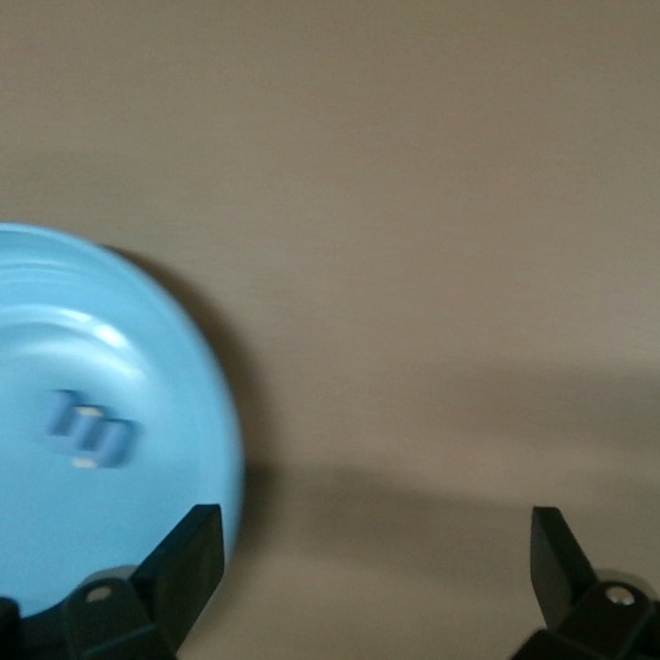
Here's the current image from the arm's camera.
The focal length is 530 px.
Which direction, left or right, aligns the end effector with the blue plate at column 21, row 330?
1: right 2: left
Answer:
2
Give the depth of the blue plate at column 21, row 330 relative to the camera.
1: 231 mm 2: 384 mm 3: 139 mm
Answer:
1
in the cam frame, jaws up or down toward the blue plate at column 21, row 330
1: down 2: up
Answer:
2
